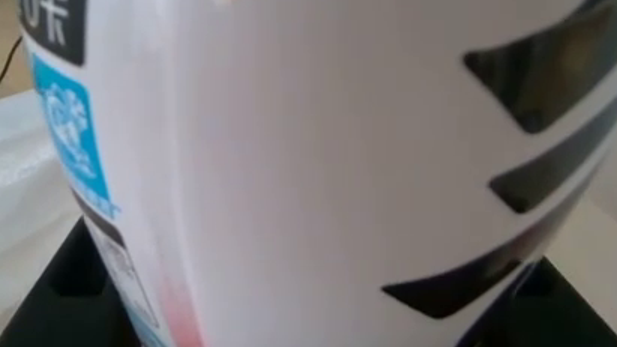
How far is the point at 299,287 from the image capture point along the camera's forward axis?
0.058m

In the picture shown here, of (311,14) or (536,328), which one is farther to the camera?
(536,328)

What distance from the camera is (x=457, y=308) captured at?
0.067m

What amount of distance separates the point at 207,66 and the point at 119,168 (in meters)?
0.018

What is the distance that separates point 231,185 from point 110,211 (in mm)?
18

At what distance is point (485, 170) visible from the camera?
0.054 meters

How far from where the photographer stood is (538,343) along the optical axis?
0.256ft

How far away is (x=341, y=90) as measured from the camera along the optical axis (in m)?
0.046

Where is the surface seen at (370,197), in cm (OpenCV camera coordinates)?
(0.6, 0.3, 5.3)

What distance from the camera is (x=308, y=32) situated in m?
0.044

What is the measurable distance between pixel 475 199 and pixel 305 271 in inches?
0.80

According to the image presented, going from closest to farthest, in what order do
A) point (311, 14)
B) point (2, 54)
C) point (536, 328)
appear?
point (311, 14)
point (536, 328)
point (2, 54)

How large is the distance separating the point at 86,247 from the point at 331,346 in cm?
5.1

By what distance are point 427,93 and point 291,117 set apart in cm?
1.3

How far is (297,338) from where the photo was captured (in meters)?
0.063

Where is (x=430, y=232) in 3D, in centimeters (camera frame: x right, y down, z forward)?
(1.3, 0.7, 5.7)

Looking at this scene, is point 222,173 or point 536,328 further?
point 536,328

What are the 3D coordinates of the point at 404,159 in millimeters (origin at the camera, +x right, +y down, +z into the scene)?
(9, -1, 51)

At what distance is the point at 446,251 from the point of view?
5.9cm

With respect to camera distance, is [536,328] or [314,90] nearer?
[314,90]

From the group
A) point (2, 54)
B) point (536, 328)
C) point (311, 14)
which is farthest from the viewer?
point (2, 54)

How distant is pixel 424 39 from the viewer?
4.6 cm

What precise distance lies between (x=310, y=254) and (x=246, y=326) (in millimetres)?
14
